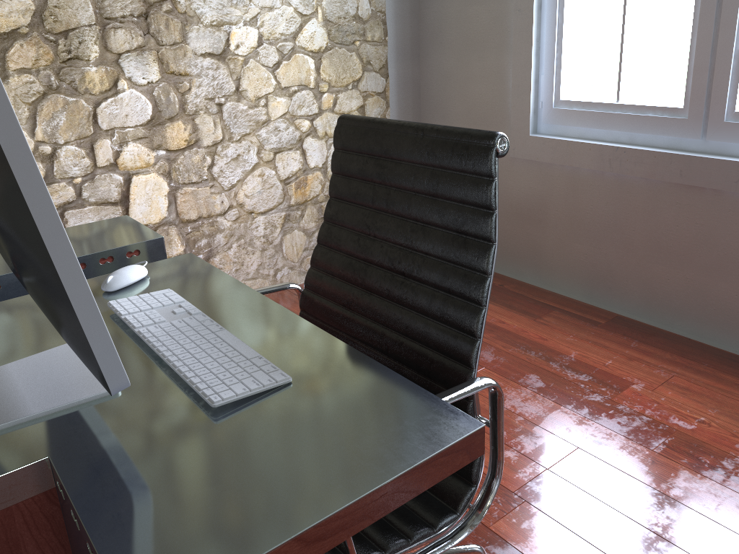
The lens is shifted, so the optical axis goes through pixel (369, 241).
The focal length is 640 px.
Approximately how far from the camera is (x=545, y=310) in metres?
2.74

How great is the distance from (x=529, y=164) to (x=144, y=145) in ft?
5.49

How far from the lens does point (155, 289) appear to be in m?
1.22

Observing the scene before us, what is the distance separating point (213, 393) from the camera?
828mm

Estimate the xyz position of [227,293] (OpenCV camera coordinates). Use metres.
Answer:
(-0.26, 0.10, 1.19)

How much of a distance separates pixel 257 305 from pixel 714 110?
1.95m

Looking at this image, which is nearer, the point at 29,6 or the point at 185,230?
the point at 29,6

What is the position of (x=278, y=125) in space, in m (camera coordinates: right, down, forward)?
(-0.41, -0.52, 2.88)

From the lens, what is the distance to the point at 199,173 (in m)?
2.70

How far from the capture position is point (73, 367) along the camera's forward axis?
931 mm

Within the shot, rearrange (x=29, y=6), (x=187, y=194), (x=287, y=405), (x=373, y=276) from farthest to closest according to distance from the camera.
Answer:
(x=187, y=194)
(x=29, y=6)
(x=373, y=276)
(x=287, y=405)

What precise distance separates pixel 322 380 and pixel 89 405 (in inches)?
12.2

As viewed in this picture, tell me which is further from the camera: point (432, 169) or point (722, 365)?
point (722, 365)

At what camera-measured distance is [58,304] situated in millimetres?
701

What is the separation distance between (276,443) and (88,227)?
1124mm

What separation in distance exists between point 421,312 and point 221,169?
72.5 inches

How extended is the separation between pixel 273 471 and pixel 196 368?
9.7 inches

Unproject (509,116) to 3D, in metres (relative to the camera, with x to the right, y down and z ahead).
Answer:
(0.65, -0.58, 2.96)

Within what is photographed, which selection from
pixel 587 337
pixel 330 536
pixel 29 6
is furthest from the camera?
pixel 587 337

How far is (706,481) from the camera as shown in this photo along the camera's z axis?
1702mm

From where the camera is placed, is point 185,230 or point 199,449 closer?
point 199,449

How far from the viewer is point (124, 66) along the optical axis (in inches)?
94.8

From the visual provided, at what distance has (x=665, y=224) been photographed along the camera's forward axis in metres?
2.48
